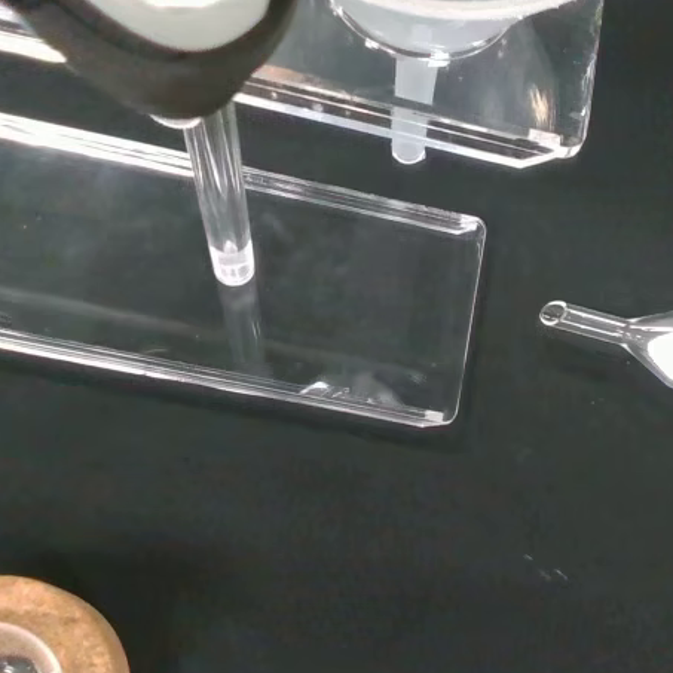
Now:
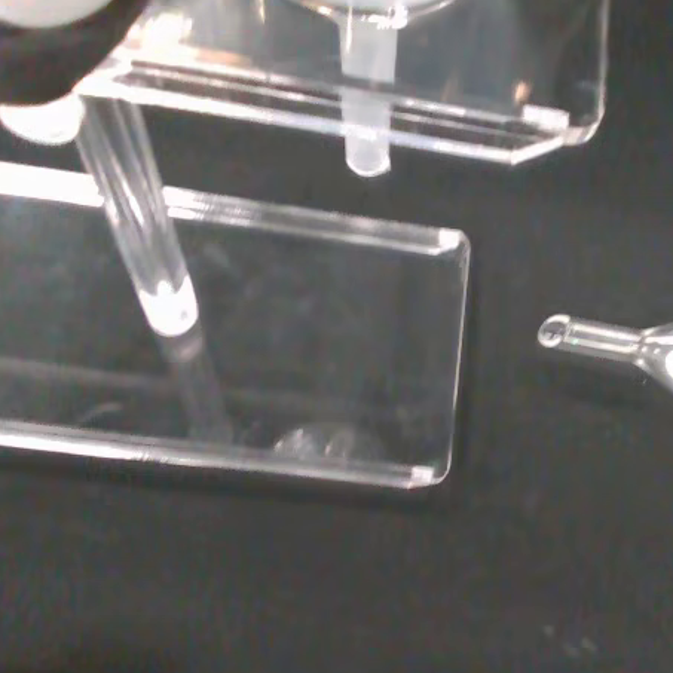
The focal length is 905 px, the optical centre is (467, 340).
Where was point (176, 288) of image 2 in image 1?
[239, 248]
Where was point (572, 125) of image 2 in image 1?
[563, 144]
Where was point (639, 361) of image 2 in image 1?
[624, 344]
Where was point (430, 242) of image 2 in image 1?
[452, 224]
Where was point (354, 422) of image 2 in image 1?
[377, 373]
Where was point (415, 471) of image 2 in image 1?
[428, 414]
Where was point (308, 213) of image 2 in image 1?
[351, 192]
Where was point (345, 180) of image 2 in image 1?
[384, 166]
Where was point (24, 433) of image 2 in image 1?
[103, 358]
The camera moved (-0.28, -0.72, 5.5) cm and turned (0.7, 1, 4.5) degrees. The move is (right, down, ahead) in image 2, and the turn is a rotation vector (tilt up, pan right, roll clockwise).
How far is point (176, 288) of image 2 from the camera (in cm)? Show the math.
Match in image 1: (239, 248)
Lens distortion: small
Corrected for the turn = (239, 248) rotated by (-0.7, -1, -4.5) degrees = (216, 278)
Disparity in x = 216 - 176 = 40 px
Pixels from centre = 216 - 467 = -251 px
Depth = (focal length * move right - pixels from centre * move ahead) / disparity = (905 * (-0.28) - (-251) * 5.5) / 40 = (-253.4 - (-1380.5)) / 40 = 1127.1 / 40 = 28.2 cm
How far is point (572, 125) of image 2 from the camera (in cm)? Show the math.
Match in image 1: (563, 144)
Lens distortion: small
Corrected for the turn = (563, 144) rotated by (-0.7, -1, -4.5) degrees = (532, 150)
Disparity in x = 532 - 572 = -40 px
Pixels from centre = 532 - 467 = 65 px
Depth = (focal length * move right - pixels from centre * move ahead) / disparity = (905 * (-0.28) - 65 * 5.5) / (-40) = (-253.4 - 357.5) / (-40) = -610.9 / (-40) = 15.3 cm
